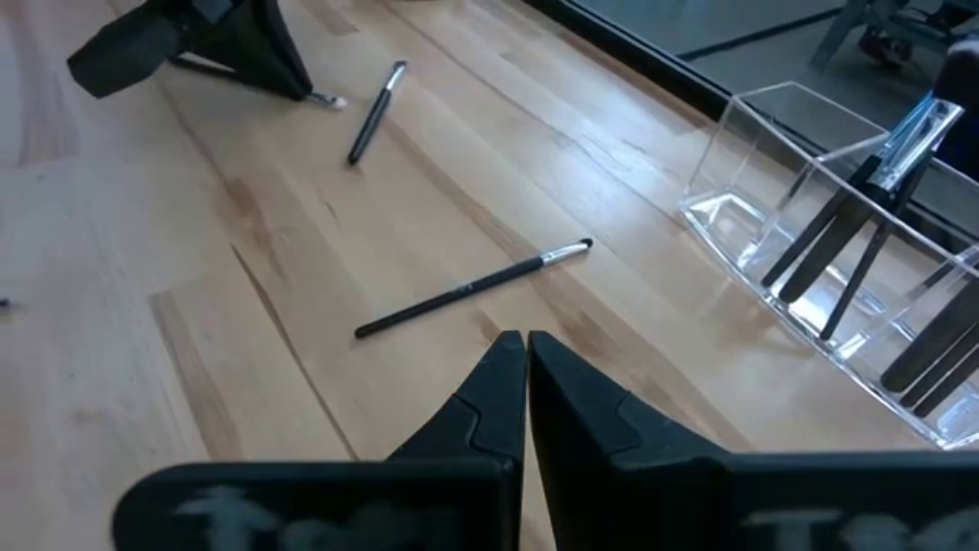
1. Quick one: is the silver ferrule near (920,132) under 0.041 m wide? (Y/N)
Y
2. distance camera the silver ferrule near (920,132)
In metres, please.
0.237
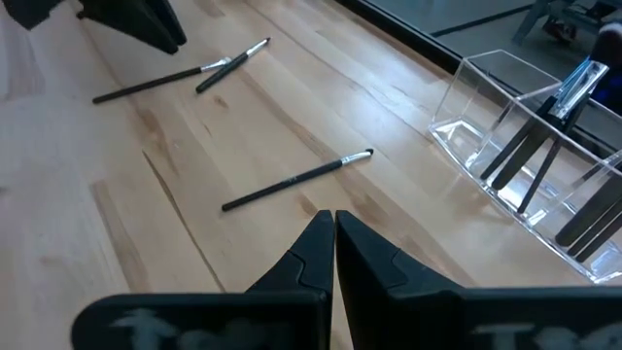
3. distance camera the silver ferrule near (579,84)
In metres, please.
0.239
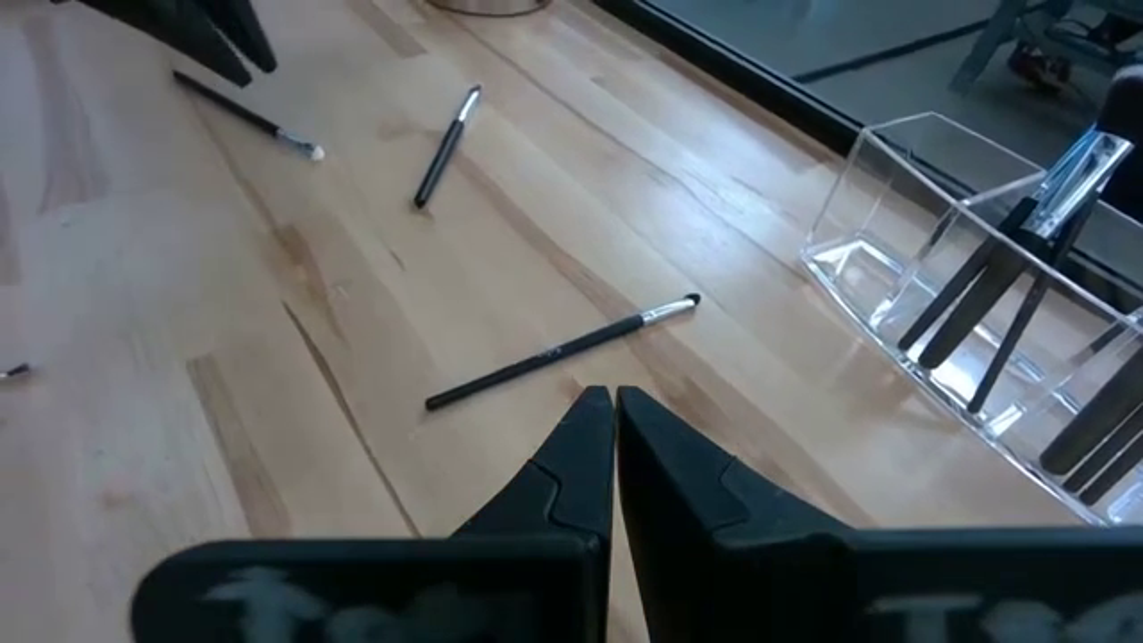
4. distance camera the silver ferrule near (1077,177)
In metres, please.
0.238
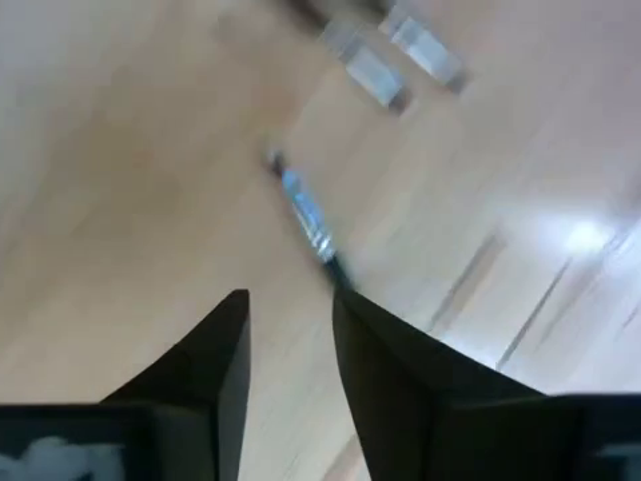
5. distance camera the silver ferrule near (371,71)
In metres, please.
0.134
